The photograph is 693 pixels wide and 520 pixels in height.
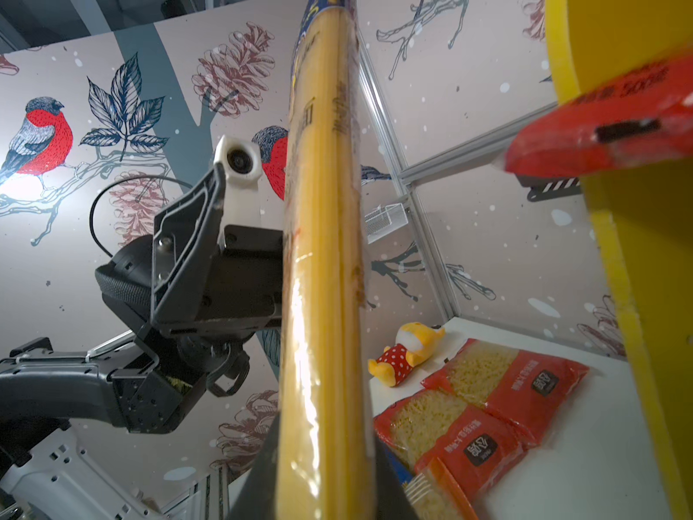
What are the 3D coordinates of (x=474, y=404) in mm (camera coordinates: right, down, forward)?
(222, 237, 537)

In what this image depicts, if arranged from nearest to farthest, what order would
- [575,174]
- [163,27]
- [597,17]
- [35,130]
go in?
[575,174]
[597,17]
[35,130]
[163,27]

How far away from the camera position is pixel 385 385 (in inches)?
28.33

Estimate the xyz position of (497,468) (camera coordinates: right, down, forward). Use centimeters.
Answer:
(20.8, 27.2, 43.1)

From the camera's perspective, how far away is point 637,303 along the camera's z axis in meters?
0.191

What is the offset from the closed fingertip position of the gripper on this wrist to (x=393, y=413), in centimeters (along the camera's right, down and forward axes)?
(9.4, 22.0, 46.6)

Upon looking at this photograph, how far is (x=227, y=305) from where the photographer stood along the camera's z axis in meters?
0.172

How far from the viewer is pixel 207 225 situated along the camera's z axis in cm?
12.9

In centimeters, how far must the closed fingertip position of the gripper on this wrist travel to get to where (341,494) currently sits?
3.8

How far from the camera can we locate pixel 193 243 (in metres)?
0.138

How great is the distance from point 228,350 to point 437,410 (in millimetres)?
452

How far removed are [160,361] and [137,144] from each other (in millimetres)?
560

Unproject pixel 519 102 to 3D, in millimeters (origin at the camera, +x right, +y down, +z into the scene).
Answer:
(307, -266, 551)

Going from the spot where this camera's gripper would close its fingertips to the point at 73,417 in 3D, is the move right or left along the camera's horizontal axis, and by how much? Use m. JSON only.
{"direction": "left", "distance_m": 0.267}

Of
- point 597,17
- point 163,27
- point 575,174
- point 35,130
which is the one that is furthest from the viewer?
point 163,27

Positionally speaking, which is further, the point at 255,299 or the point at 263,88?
the point at 263,88

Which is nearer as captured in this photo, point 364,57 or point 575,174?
point 575,174

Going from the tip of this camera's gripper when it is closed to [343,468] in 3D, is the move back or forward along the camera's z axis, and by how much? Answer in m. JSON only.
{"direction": "back", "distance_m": 0.035}

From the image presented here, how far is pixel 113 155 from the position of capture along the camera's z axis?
22.80 inches

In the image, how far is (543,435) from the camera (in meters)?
0.463

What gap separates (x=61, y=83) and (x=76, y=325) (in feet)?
1.512

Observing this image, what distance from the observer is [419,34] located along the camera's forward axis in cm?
64.7

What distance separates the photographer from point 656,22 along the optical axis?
0.568ft

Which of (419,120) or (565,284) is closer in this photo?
(565,284)

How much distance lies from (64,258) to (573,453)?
0.934 meters

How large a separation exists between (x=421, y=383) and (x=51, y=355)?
60.7 centimetres

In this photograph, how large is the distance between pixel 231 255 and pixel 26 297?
2.129 feet
